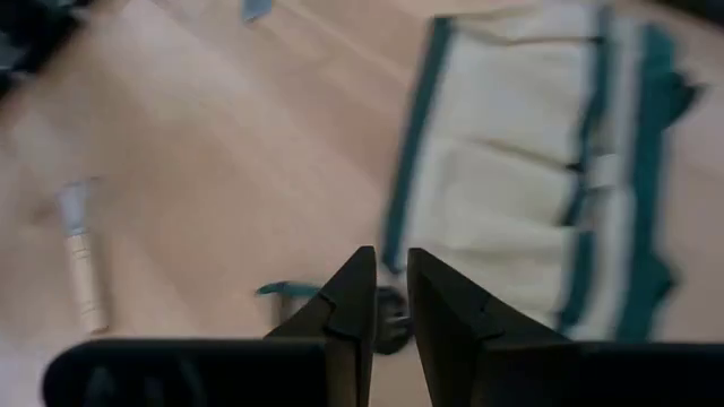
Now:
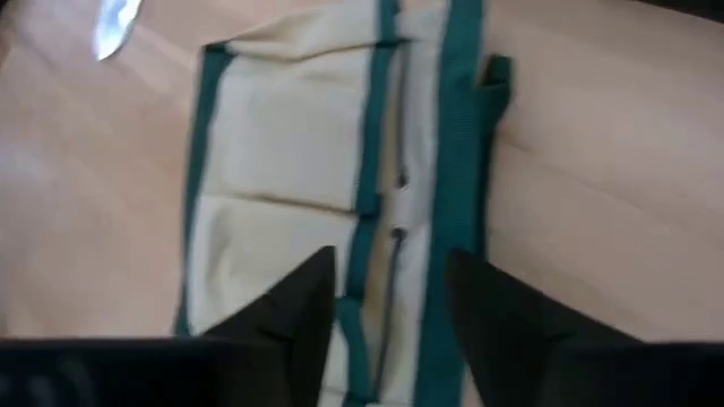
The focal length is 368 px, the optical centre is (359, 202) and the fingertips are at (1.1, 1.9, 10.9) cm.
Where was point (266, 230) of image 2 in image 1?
[483, 171]
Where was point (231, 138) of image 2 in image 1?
[456, 93]
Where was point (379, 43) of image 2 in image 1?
[595, 39]
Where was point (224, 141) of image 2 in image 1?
[449, 94]
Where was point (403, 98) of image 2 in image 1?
[607, 86]
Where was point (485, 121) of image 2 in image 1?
[669, 114]
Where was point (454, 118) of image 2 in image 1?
[650, 106]
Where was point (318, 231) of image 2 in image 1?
[530, 178]
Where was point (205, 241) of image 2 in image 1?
[434, 173]
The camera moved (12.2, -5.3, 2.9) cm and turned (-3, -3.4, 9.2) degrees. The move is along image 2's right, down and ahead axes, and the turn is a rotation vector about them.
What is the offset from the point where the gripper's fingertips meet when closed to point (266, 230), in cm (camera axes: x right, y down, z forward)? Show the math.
Match in image 1: (483, 171)
Lens distortion: small
Corrected for the turn = (483, 171) rotated by (3, 3.4, -9.2) degrees = (500, 129)
Disparity in x = 500 - 266 = 234 px
Pixels from centre = 500 - 359 = 141 px
Depth = (focal length * move right - pixels from centre * move ahead) / disparity = (368 * 12.2 - 141 * 2.9) / 234 = (4489.6 - 408.9) / 234 = 4080.7 / 234 = 17.4 cm
Right of the camera = (x - centre x) * depth / focal length = (266 - 359) * 17.4 / 368 = -4.4 cm
Down from the camera = (y - centre y) * depth / focal length = (230 - 202) * 17.4 / 368 = 1.3 cm
From the fingertips = (right, down, depth) - fingertips = (-4.4, 1.3, 17.4) - (1.1, 1.9, 10.9) = (-5.5, -0.6, 6.5) cm
If I closed now, would that point be between the fingertips? no
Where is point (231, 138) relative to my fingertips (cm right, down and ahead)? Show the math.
Match in image 1: (456, 93)
Lens distortion: small
Corrected for the turn = (456, 93) rotated by (3, 3.4, -9.2) degrees = (461, 53)
Disparity in x = 461 - 231 = 230 px
Pixels from centre = 461 - 359 = 102 px
Depth = (focal length * move right - pixels from centre * move ahead) / disparity = (368 * 12.2 - 102 * 2.9) / 230 = (4489.6 - 295.8) / 230 = 4193.8 / 230 = 18.2 cm
Right of the camera = (x - centre x) * depth / focal length = (231 - 359) * 18.2 / 368 = -6.3 cm
Down from the camera = (y - centre y) * depth / focal length = (138 - 202) * 18.2 / 368 = -3.2 cm
From the fingertips = (right, down, depth) - fingertips = (-6.3, -3.2, 18.2) - (1.1, 1.9, 10.9) = (-7.4, -5.1, 7.3) cm
If I closed now, would that point be between the fingertips? no
